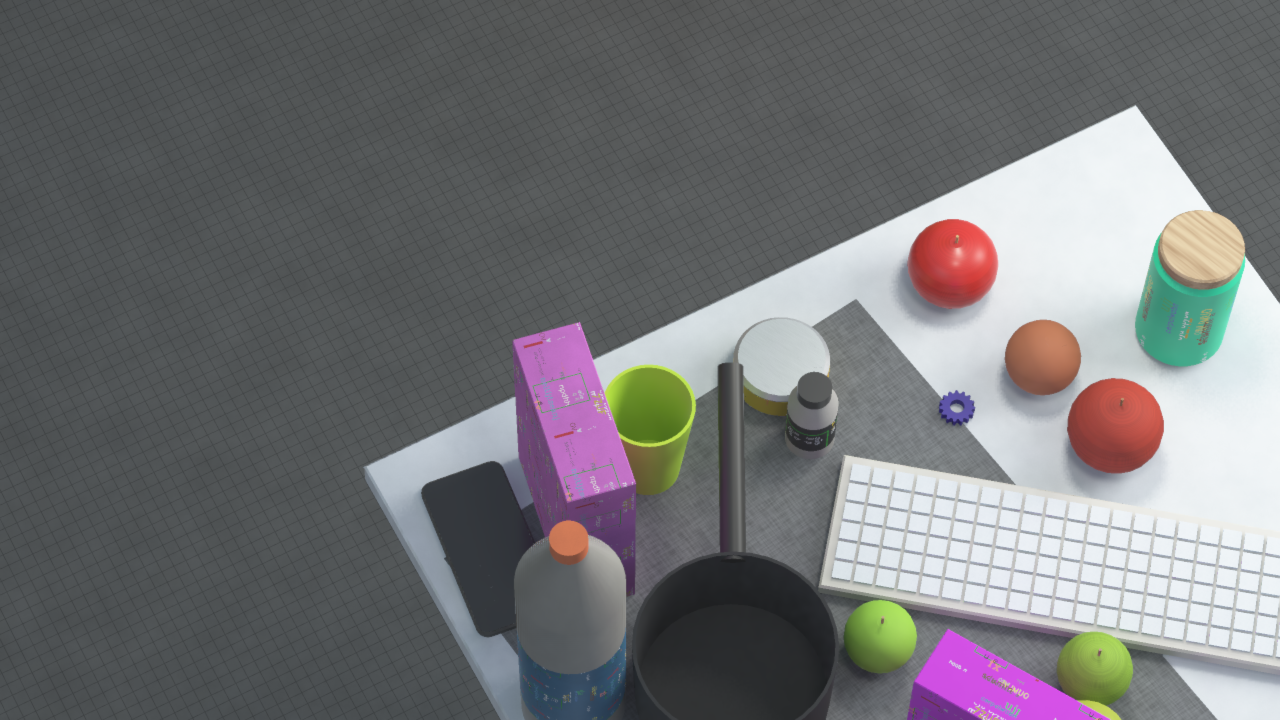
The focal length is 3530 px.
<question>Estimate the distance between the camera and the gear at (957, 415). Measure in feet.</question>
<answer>10.2</answer>
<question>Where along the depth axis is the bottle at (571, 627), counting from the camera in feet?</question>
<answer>9.0</answer>
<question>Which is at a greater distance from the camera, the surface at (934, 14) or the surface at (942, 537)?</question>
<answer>surface at (934, 14)</answer>
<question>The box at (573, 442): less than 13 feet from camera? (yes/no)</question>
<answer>yes</answer>
